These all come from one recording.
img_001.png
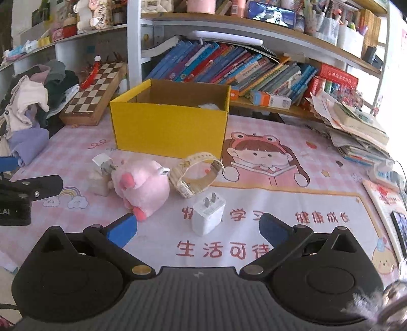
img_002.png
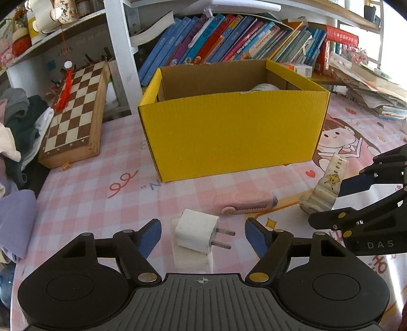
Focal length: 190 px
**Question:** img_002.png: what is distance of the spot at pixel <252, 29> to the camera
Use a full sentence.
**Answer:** As far as I can tell, the spot at pixel <252, 29> is 16.2 in from the camera.

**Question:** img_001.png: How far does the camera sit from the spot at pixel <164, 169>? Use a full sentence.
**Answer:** The camera sees the spot at pixel <164, 169> at a depth of 10.3 in.

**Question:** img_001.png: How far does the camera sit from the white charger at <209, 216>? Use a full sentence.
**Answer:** Measured from the camera, the white charger at <209, 216> is 9.1 in away.

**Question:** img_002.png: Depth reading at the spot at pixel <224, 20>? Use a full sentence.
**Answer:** The distance from the camera to the spot at pixel <224, 20> comes out to 15.4 in.

